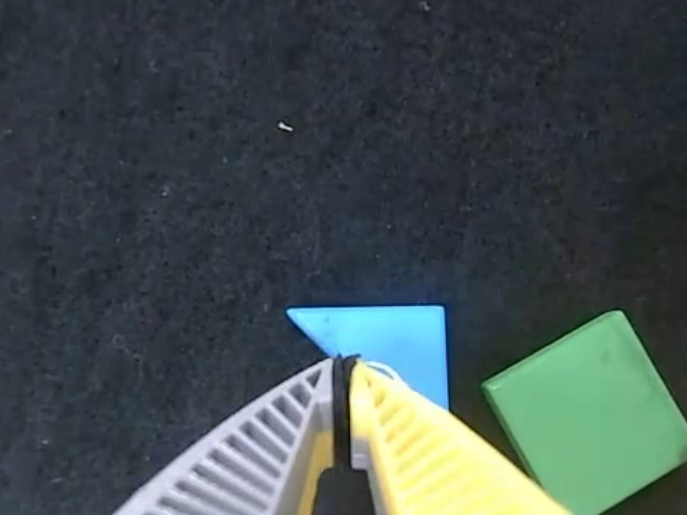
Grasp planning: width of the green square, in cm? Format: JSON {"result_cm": 3.5}
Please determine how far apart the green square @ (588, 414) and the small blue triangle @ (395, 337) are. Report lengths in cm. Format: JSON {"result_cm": 4.4}
